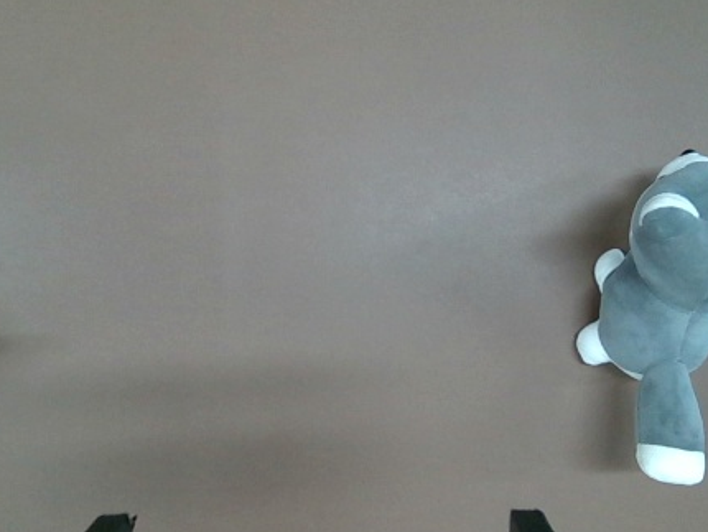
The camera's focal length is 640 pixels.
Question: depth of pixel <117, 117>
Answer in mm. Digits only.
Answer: 618

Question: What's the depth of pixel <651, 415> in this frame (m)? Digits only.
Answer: 0.513

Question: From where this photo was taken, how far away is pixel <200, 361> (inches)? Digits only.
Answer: 24.3

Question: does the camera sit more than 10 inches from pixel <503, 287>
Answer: yes

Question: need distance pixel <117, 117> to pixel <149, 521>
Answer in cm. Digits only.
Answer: 39.3

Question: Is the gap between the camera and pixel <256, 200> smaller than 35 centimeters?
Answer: no

